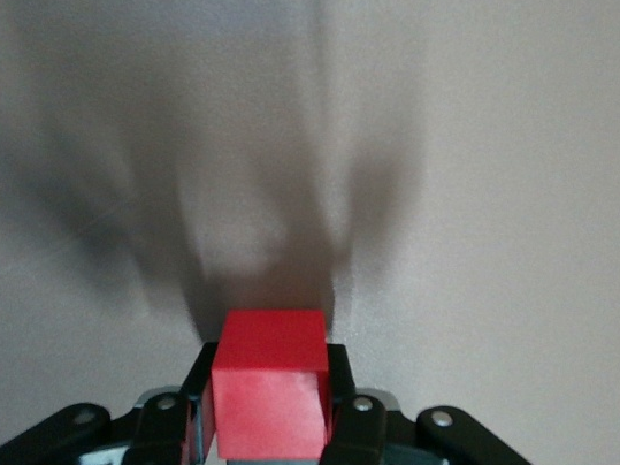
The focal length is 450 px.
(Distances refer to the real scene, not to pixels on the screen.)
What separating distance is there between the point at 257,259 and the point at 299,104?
0.180 feet

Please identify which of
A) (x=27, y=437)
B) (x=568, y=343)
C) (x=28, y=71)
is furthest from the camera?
(x=568, y=343)

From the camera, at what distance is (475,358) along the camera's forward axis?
0.18 m

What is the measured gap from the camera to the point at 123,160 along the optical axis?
0.455 ft

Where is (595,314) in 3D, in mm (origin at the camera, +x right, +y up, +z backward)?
(110, -32, -173)

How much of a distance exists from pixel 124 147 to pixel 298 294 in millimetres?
77

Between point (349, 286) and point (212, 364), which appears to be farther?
point (349, 286)

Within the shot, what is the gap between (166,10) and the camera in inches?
4.89

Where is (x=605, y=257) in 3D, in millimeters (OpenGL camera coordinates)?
(108, -9, -163)

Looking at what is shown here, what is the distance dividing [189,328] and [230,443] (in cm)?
4.6

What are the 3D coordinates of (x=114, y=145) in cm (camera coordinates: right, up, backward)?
(-6.1, 2.7, -13.7)

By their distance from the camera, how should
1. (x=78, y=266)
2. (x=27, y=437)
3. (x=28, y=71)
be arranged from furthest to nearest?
1. (x=78, y=266)
2. (x=28, y=71)
3. (x=27, y=437)

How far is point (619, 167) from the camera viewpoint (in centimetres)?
14.9

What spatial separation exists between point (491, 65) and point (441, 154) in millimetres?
30

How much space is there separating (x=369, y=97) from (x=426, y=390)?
0.12m

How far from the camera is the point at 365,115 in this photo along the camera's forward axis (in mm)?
137

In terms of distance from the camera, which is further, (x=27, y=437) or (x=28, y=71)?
(x=28, y=71)

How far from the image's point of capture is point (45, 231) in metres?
0.15

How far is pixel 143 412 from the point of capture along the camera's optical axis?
11.6 cm

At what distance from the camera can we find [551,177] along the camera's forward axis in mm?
149

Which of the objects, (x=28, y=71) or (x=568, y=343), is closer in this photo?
(x=28, y=71)

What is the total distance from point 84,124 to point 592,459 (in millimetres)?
252

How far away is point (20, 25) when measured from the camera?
0.12 m
